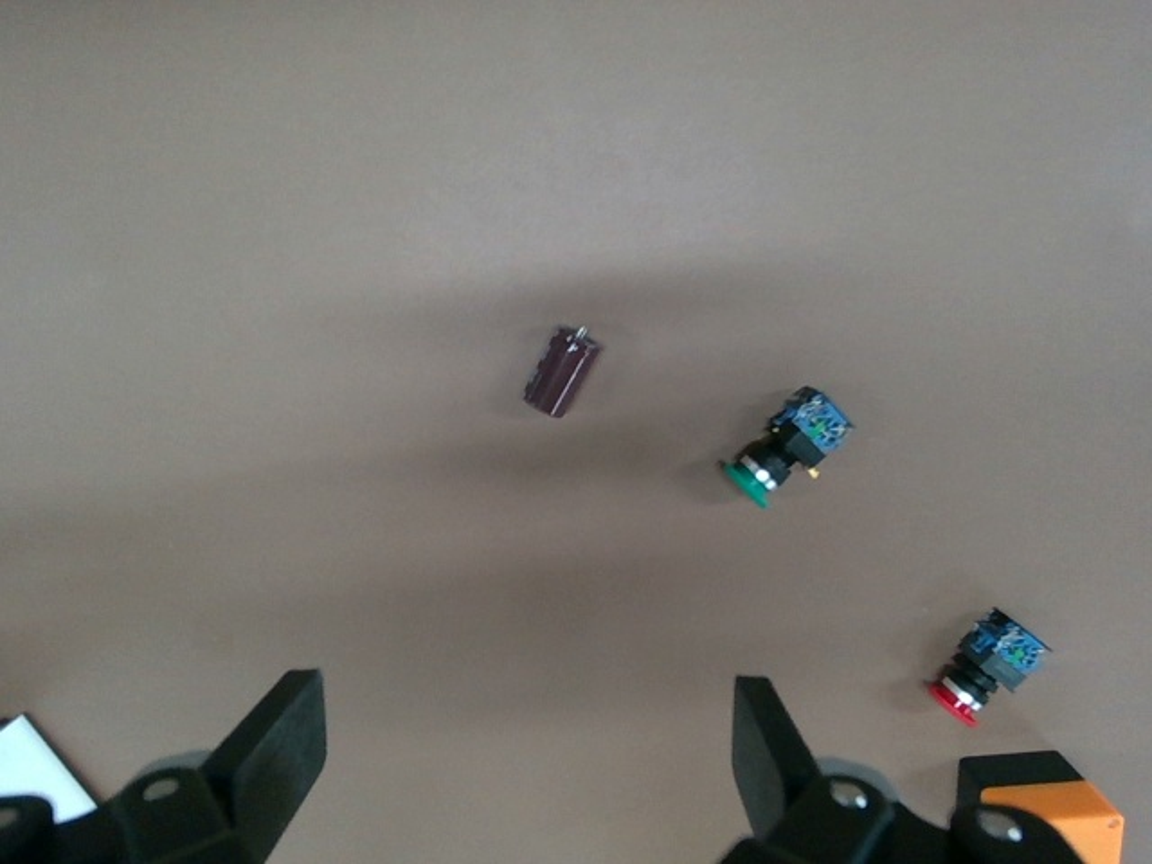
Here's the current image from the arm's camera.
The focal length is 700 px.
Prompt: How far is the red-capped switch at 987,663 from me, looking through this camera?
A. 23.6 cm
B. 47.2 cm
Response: B. 47.2 cm

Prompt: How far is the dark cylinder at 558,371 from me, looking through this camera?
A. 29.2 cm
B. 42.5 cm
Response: B. 42.5 cm

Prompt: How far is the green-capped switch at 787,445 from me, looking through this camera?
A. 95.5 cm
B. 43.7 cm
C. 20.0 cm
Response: B. 43.7 cm

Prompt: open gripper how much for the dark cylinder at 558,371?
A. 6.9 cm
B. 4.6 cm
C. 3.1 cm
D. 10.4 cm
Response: C. 3.1 cm

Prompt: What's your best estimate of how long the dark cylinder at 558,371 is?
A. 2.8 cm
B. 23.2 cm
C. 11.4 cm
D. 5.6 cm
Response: D. 5.6 cm

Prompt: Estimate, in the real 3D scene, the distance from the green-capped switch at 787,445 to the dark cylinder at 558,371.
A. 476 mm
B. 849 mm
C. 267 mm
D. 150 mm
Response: D. 150 mm

